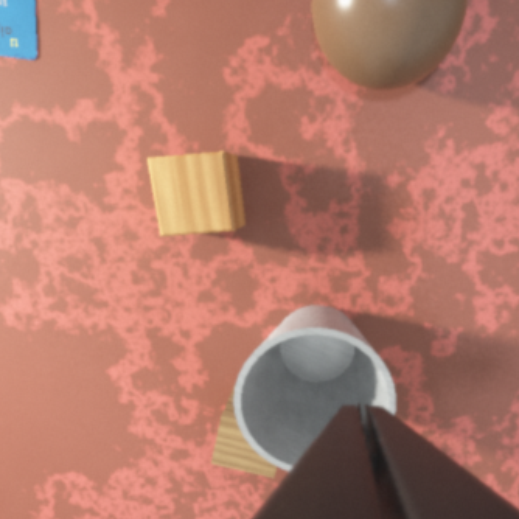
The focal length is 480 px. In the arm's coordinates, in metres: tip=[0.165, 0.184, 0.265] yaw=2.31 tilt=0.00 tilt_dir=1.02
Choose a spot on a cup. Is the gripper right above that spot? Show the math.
Cup: pixel (306, 383)
Where the gripper would land: (339, 277)
Offset right in the picture ≈ -0.018 m
Offset up in the picture ≈ -0.065 m
Picture right, in the arm's axes = (cos(yaw), sin(yaw)) = (cos(2.31), sin(2.31)) = (-0.674, 0.739)
Picture up, in the arm's axes = (-sin(yaw), cos(yaw)) = (-0.739, -0.674)
Move = offset right × picture right + offset up × picture up = -0.018 × (-0.674, 0.739) + (-0.065) × (-0.739, -0.674) = (0.060, 0.031) m
Goal = tip + move = (0.165, 0.184) + (0.060, 0.031) = (0.225, 0.215) m
Length of the move = √(0.060² + 0.031²) = 0.068 m
Lined up (within 0.02 m)? 0.068 ≥ 0.02, so no
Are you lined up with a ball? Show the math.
Ball: pixel (389, 16)
Where the gripper would land: (339, 277)
Offset right in the picture ≈ 0.012 m
Offset up in the picture ≈ 0.113 m
Picture right, in the arm's axes = (cos(yaw), sin(yaw)) = (cos(2.31), sin(2.31)) = (-0.674, 0.739)
Picture up, in the arm's axes = (-sin(yaw), cos(yaw)) = (-0.739, -0.674)
Move = offset right × picture right + offset up × picture up = 0.012 × (-0.674, 0.739) + 0.113 × (-0.739, -0.674) = (-0.092, -0.067) m
Goal = tip + move = (0.165, 0.184) + (-0.092, -0.067) = (0.073, 0.117) m
Length of the move = √((-0.092)² + (-0.067)²) = 0.114 m
Lined up (within 0.02 m)? 0.114 ≥ 0.02, so no
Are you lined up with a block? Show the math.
Block: pixel (198, 193)
Where the gripper would land: (339, 277)
Offset right in the picture ≈ -0.071 m
Offset up in the picture ≈ 0.046 m
Picture right, in the arm's axes = (cos(yaw), sin(yaw)) = (cos(2.31), sin(2.31)) = (-0.674, 0.739)
Picture up, in the arm's axes = (-sin(yaw), cos(yaw)) = (-0.739, -0.674)
Move = offset right × picture right + offset up × picture up = -0.071 × (-0.674, 0.739) + 0.046 × (-0.739, -0.674) = (0.014, -0.083) m
Goal = tip + move = (0.165, 0.184) + (0.014, -0.083) = (0.179, 0.101) m
Length of the move = √(0.014² + (-0.083)²) = 0.084 m
Lined up (within 0.02 m)? 0.084 ≥ 0.02, so no
